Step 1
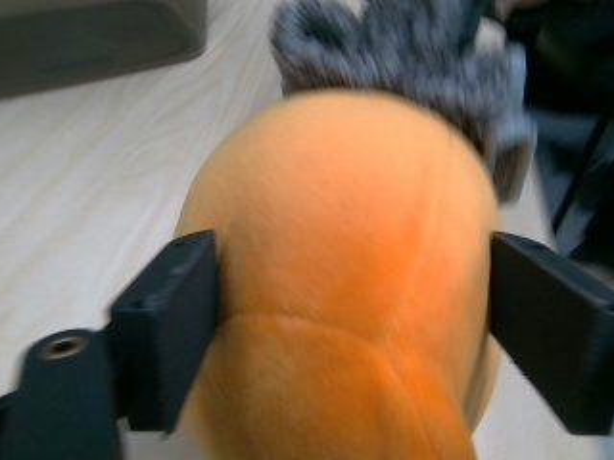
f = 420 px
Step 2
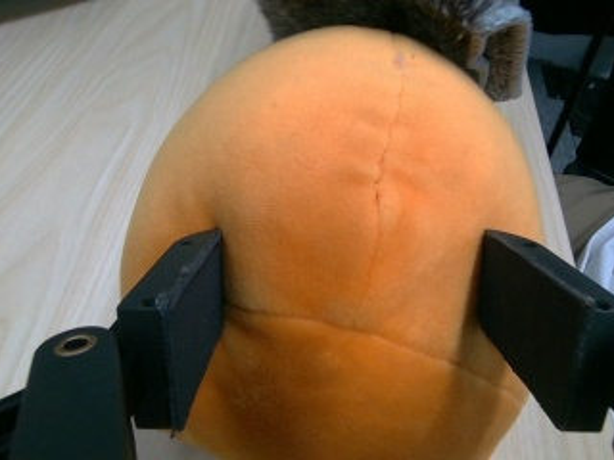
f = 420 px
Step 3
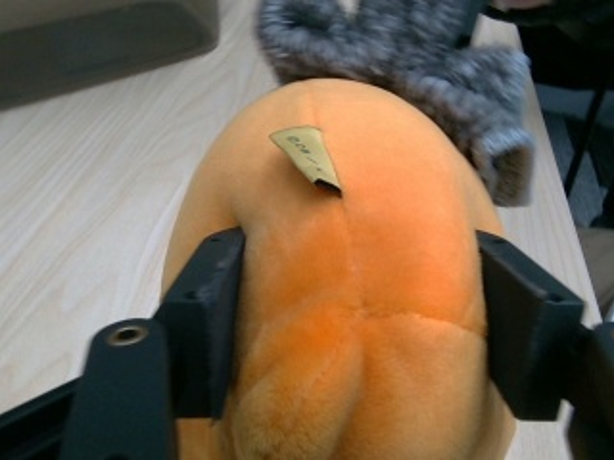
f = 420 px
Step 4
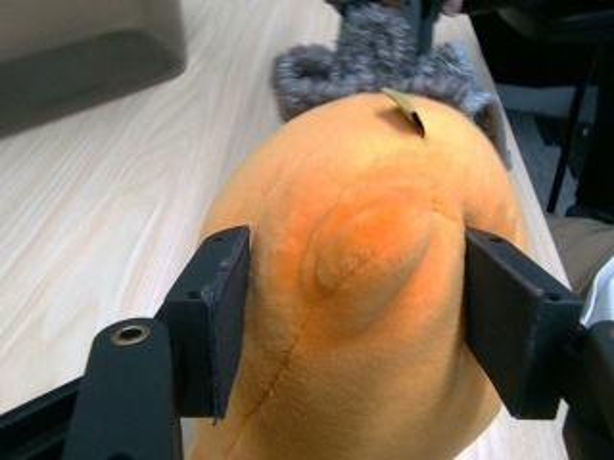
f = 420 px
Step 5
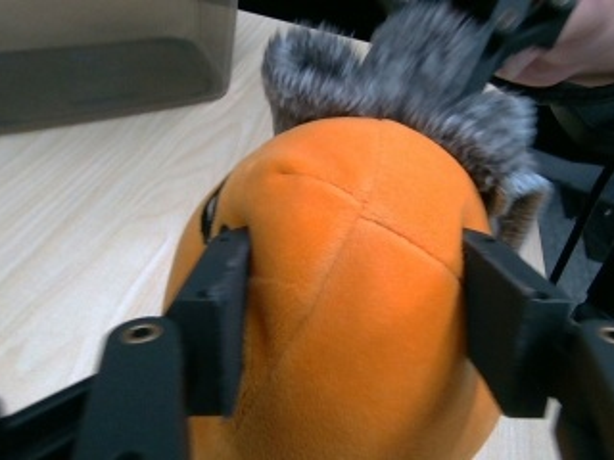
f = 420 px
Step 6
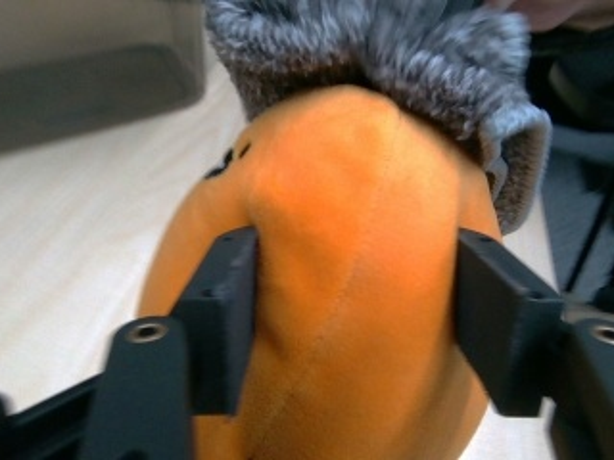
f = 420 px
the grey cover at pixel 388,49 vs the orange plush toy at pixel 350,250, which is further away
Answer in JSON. {"value": "grey cover"}
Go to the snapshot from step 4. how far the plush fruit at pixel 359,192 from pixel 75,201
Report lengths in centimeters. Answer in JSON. {"value_cm": 21.5}
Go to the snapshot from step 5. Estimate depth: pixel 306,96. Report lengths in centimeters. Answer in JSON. {"value_cm": 12.8}
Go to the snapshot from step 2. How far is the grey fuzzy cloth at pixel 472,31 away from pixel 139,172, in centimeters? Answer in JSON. {"value_cm": 16.6}
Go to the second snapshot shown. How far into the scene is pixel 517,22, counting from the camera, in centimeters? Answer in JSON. {"value_cm": 11.2}
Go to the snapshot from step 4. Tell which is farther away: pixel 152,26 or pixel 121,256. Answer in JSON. {"value": "pixel 152,26"}
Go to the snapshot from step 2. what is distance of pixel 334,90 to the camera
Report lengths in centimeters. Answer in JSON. {"value_cm": 9.0}
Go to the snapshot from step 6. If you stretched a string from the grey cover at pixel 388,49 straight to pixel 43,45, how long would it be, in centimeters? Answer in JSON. {"value_cm": 24.0}
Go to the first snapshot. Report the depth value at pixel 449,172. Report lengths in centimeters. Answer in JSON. {"value_cm": 9.6}
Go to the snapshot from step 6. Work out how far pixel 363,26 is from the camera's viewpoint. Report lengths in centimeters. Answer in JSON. {"value_cm": 10.9}
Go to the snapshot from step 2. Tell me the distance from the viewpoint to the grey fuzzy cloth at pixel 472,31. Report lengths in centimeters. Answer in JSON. {"value_cm": 10.0}
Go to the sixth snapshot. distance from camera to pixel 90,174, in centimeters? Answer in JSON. {"value_cm": 27.5}
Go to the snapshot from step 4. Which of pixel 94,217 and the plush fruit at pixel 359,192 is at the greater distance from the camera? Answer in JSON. {"value": "pixel 94,217"}
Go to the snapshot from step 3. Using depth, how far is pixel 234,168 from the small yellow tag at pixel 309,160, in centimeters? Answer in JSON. {"value_cm": 2.3}
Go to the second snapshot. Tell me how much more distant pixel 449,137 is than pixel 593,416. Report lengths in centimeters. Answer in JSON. {"value_cm": 2.3}
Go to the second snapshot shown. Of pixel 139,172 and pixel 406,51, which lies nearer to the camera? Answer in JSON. {"value": "pixel 406,51"}
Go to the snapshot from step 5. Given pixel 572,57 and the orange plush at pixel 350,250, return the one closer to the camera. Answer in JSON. {"value": "orange plush at pixel 350,250"}
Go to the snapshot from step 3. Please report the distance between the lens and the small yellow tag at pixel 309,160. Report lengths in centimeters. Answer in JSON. {"value_cm": 8.4}
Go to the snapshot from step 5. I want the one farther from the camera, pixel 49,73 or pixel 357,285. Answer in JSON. {"value": "pixel 49,73"}
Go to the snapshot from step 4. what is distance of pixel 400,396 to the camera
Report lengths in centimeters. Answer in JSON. {"value_cm": 8.4}
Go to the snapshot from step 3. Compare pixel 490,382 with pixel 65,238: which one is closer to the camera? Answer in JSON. {"value": "pixel 490,382"}
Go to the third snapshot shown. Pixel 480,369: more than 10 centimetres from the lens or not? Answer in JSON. {"value": false}
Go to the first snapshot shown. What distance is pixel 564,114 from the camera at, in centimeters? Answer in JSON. {"value_cm": 119.2}
